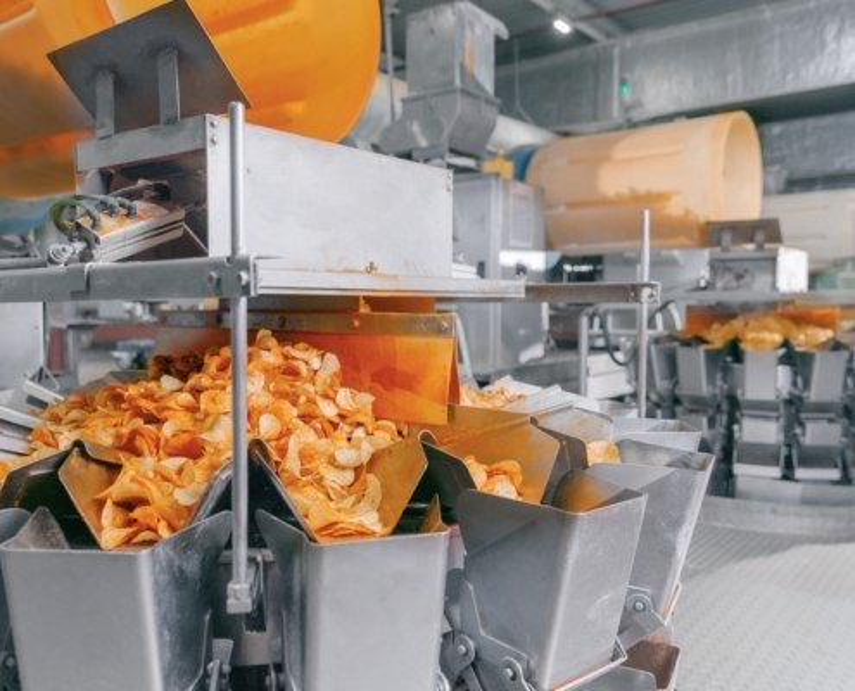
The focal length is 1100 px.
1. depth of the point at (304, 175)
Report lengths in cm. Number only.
189.0
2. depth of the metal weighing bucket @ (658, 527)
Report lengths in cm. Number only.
189.5
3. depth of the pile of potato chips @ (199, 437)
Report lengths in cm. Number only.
175.6
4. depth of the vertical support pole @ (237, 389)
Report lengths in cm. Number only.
152.2
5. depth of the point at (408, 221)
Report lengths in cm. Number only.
209.8
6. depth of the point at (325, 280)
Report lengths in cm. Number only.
168.8
